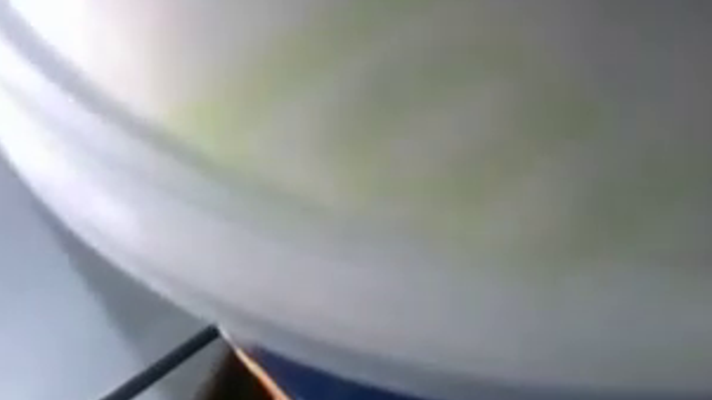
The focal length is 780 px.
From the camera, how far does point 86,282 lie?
261 mm

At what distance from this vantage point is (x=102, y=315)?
0.25m

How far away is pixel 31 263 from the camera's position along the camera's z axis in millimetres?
266

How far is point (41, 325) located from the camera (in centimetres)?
25.3

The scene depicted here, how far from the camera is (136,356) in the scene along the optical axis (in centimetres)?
24.5

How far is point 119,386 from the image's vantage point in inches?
9.45

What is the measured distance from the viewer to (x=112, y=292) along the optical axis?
258 millimetres
